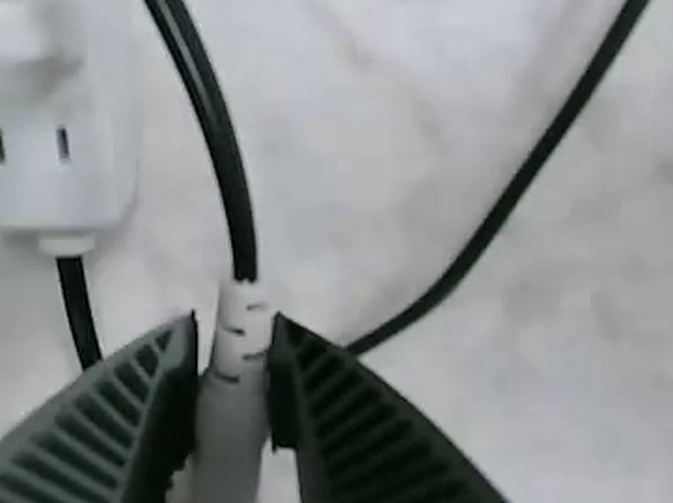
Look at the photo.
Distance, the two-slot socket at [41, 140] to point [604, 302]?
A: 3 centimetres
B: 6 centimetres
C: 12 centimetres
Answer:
C
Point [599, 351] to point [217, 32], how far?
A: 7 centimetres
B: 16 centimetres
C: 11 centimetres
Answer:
C
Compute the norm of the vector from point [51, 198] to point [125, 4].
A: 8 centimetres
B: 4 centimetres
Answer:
B
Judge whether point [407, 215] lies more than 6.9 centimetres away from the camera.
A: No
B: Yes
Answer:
B
